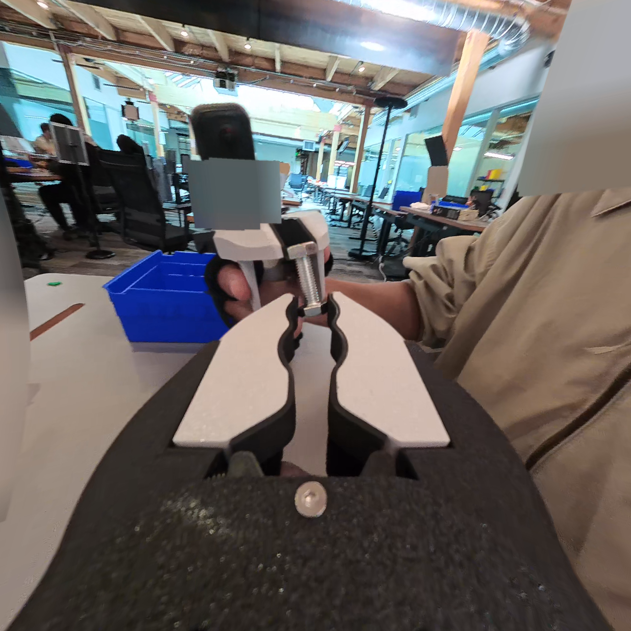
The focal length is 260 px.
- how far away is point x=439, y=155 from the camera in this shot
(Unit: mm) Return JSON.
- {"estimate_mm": 2137}
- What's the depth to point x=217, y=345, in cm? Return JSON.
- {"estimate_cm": 9.2}
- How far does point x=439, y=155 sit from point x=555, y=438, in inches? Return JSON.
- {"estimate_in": 97.2}
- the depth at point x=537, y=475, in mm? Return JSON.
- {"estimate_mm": 268}
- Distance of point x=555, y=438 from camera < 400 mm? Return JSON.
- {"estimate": true}
